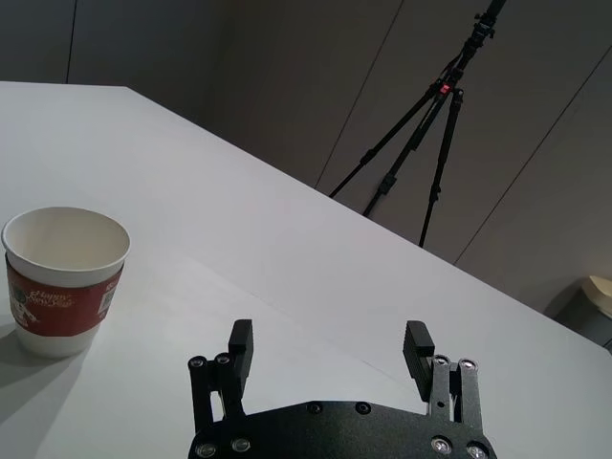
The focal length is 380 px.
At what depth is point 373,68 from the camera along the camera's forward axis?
3.127 m

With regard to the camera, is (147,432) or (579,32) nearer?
(147,432)

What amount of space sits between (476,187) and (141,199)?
331.9 centimetres

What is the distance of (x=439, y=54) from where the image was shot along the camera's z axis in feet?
9.639

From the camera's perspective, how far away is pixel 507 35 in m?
2.775

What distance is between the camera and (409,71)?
3.057 meters

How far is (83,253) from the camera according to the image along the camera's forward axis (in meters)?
0.377

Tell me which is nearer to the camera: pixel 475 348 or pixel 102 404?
pixel 102 404

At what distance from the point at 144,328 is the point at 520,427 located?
1.761 feet

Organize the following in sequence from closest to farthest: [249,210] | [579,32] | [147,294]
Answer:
[147,294], [249,210], [579,32]

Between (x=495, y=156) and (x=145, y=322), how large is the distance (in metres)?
3.410

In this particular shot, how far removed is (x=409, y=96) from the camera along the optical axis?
3.157 m

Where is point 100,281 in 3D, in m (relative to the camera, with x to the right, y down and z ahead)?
(-0.187, 0.045, 0.338)

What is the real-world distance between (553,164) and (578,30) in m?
1.004

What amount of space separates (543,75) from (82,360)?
344.1cm

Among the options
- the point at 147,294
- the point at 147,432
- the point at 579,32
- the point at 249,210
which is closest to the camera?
the point at 147,432

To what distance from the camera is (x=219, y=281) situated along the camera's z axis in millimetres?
568

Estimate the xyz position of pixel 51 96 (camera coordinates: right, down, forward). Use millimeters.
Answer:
(-652, -344, 944)

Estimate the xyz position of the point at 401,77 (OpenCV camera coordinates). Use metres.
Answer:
(0.771, -1.274, 3.101)

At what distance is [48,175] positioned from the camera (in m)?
0.641

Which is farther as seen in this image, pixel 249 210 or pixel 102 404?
pixel 249 210

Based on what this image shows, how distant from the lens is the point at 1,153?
64.0 cm

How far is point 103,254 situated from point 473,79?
3.271 metres
